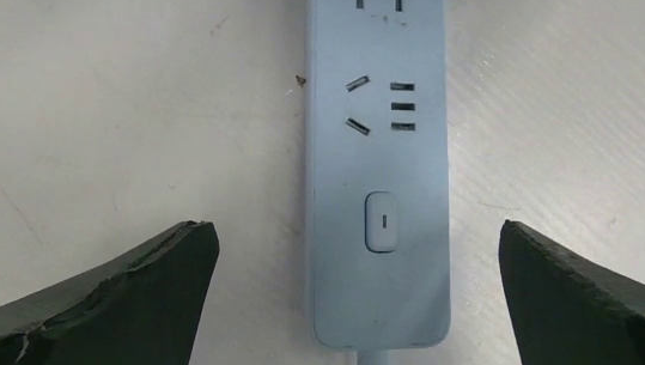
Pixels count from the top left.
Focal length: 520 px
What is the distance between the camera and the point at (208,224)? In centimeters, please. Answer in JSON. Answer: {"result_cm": 15.2}
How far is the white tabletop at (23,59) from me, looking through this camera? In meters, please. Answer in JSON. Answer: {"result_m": 0.186}
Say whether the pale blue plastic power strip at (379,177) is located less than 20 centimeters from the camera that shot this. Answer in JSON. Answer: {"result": true}
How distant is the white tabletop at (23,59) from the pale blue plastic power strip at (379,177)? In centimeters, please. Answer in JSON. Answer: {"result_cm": 13.1}
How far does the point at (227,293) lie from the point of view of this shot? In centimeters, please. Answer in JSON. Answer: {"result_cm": 17.6}
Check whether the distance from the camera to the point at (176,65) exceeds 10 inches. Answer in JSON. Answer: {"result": false}
